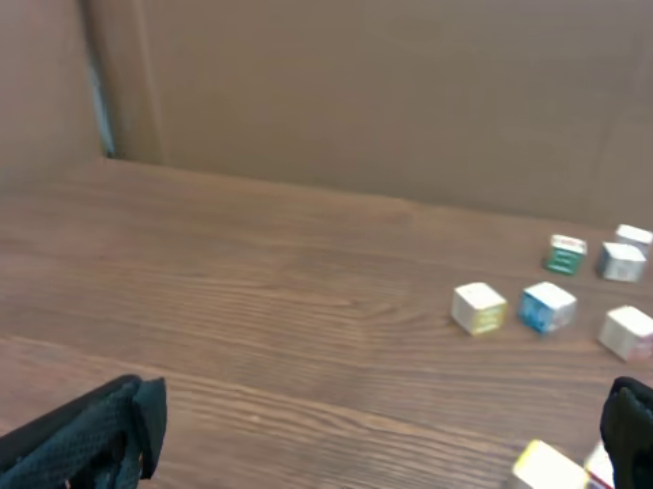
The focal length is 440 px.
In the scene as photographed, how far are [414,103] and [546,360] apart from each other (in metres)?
0.368

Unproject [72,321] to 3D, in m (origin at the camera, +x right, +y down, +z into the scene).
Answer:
(-0.208, 0.063, 0.383)

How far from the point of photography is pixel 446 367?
1.097ft

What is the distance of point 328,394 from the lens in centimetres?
31.3

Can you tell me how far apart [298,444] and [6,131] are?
0.596 meters

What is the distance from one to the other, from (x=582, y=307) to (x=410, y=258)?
17.7 centimetres

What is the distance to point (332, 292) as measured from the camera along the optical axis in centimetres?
42.1

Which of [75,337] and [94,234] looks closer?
[75,337]

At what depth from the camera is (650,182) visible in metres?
0.514

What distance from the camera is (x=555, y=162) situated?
541 millimetres

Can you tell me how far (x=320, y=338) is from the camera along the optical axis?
363 mm

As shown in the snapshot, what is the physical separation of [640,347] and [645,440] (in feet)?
1.069

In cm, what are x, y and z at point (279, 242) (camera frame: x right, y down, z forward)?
(-5.1, -0.2, 50.5)

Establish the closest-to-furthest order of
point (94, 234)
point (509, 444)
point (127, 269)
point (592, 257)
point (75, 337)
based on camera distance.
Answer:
point (509, 444), point (75, 337), point (127, 269), point (592, 257), point (94, 234)

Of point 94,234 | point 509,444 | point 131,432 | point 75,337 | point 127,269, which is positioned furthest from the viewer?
point 94,234

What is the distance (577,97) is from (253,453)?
51.1cm

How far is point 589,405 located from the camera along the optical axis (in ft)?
0.985

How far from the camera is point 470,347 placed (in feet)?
1.162

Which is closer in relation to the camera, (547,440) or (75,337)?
(547,440)

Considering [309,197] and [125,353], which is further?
[309,197]

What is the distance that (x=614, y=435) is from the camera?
84mm

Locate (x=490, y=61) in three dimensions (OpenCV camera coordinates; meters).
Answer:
(0.198, -0.221, 0.516)

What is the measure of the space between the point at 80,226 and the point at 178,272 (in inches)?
6.49
